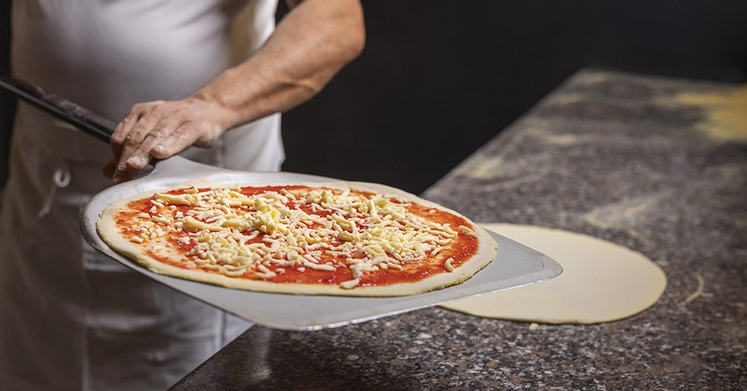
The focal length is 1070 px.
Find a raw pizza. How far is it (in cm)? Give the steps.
Position in the image: (300, 239)
Endpoints: (96, 226), (494, 248)
Span in pixels = √((494 − 96)² + (248 − 226)²) = 399 px
Real span ≈ 31.8 cm
Distance = focal length × real span ÷ span in pixels = 1070 × 31.8 ÷ 399 = 85.3 cm
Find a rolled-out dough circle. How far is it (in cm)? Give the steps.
Position in the image: (578, 284)
Endpoints: (442, 305), (665, 276)
Span in pixels = √((665 − 442)² + (305 − 276)²) = 225 px
Real span ≈ 22.5 cm
Distance = focal length × real span ÷ span in pixels = 1070 × 22.5 ÷ 225 = 107.0 cm
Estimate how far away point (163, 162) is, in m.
0.978
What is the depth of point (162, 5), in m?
1.168
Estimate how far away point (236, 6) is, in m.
1.239
